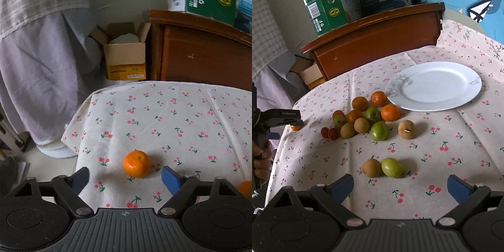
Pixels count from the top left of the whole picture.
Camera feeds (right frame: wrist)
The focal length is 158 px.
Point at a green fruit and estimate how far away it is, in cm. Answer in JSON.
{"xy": [392, 167], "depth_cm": 19.4}
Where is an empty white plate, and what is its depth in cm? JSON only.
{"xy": [434, 86], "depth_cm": 31.7}
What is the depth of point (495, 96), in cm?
25.6
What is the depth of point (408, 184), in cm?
19.4
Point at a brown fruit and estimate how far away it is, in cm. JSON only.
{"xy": [372, 168], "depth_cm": 20.0}
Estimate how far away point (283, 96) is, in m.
0.53
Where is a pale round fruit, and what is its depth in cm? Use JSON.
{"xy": [406, 129], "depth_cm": 22.9}
